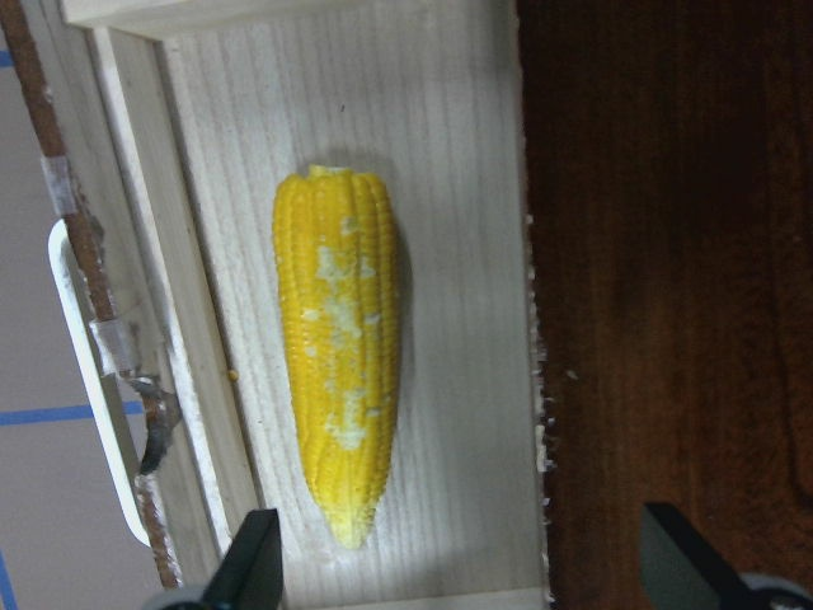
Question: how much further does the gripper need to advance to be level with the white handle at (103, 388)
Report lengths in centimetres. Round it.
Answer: 11 cm

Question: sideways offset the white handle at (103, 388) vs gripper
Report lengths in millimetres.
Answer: left 152 mm

